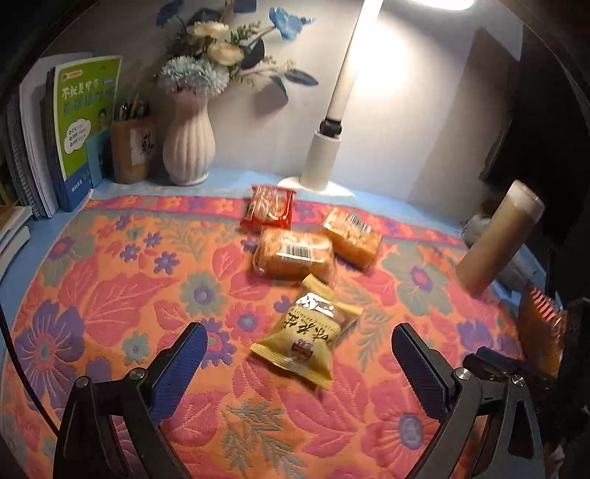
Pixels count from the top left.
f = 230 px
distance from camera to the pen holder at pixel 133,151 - 28.9 cm
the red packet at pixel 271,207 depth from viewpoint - 26.9 cm
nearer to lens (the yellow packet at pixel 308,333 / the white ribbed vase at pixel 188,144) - the yellow packet
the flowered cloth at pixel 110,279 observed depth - 17.6 cm
